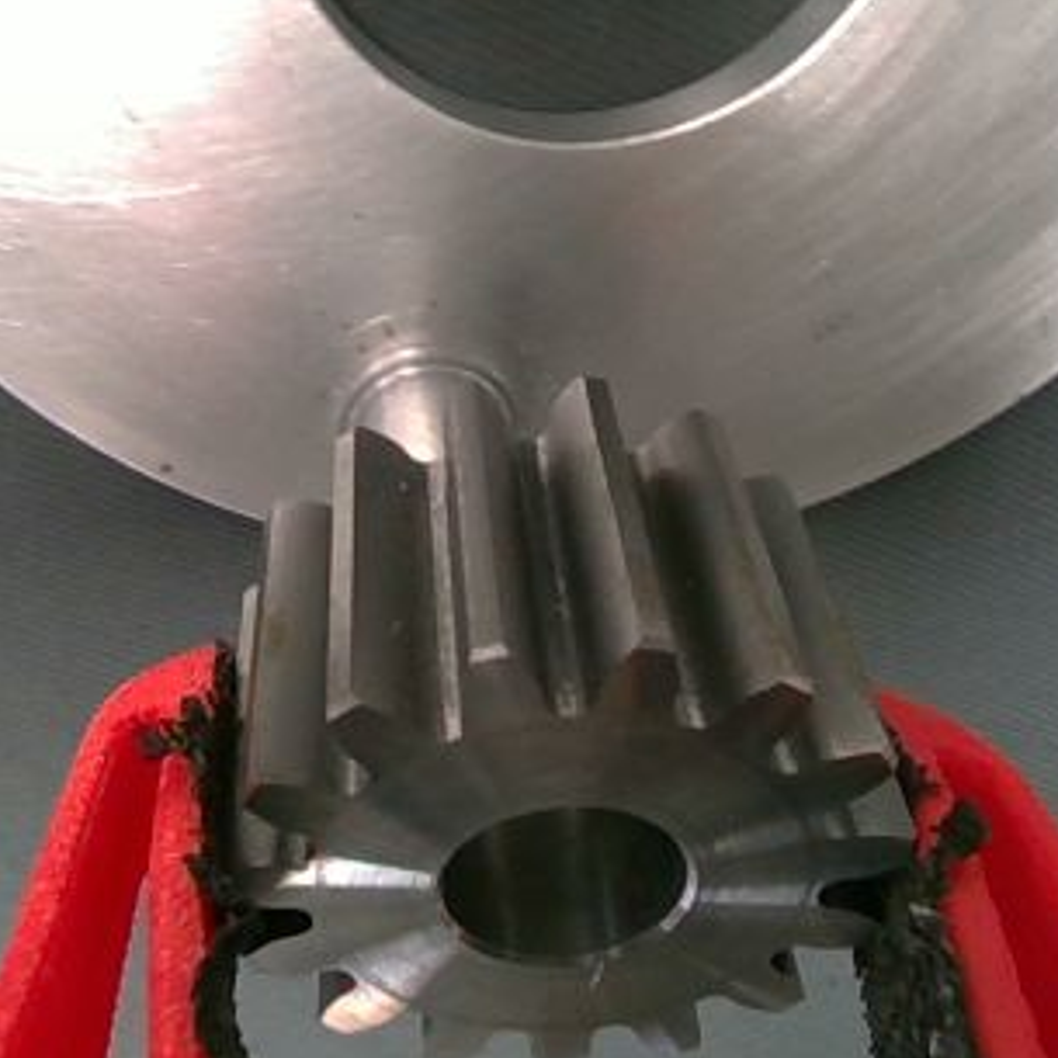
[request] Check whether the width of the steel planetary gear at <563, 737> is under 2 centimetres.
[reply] no
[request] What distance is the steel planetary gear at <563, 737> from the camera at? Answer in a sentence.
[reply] The steel planetary gear at <563, 737> lies at roughly 7.4 centimetres from the camera.
